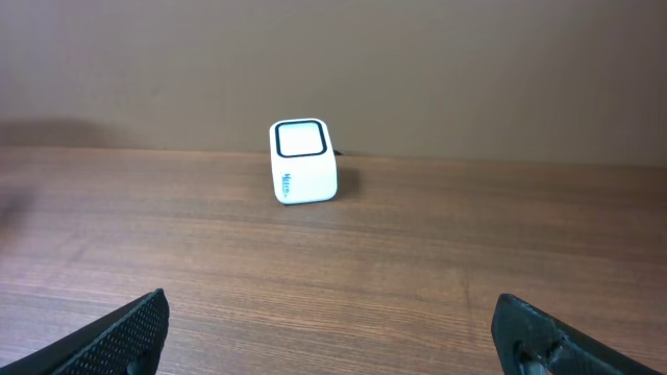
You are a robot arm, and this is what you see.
Pick the nearer of the point at (525, 257) and the point at (592, 97). point at (525, 257)
For the log: distance between the point at (592, 97) and the point at (549, 271) (cm)? Leave out the unit. 32.9
Give the depth of the point at (549, 271) relative to the camera. Report lengths in cm. Leave out the unit. 35.0
I want to know how far the point at (355, 359) is from the camera. Report lengths in cm. Leave out the unit. 27.0
How far from the camera would you say the point at (547, 25) is (cm)? Leave out the unit. 47.8
At what distance from the camera does the point at (640, 31) appear (cm)? Leave out the unit. 46.3
How far does the point at (267, 144) lie from the point of view of this shot (cm)? Leave out the unit. 65.0
How far is the point at (547, 25) to the point at (640, 31) (cm)? Leave out the unit. 11.9
